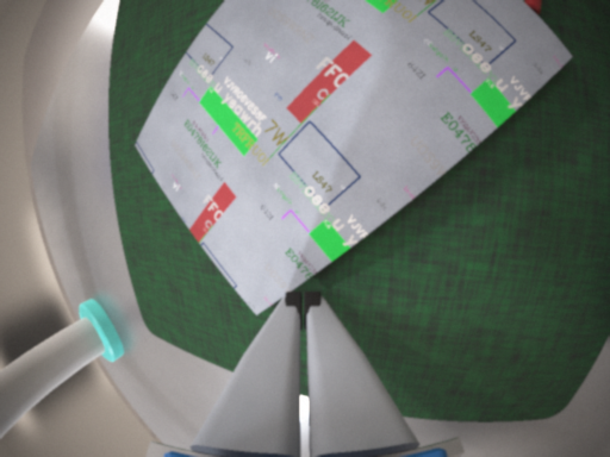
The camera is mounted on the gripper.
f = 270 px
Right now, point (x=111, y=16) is 28.8 centimeters from the gripper tips.
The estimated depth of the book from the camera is 9.7 centimeters.
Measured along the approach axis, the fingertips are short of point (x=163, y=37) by 7.3 centimeters.
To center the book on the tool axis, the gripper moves 1.1 centimeters right and 8.0 centimeters up.
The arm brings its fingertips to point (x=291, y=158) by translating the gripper 0.4 centimeters left, 6.4 centimeters up and 1.1 centimeters forward.
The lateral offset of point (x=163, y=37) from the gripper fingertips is 9.1 centimeters left.
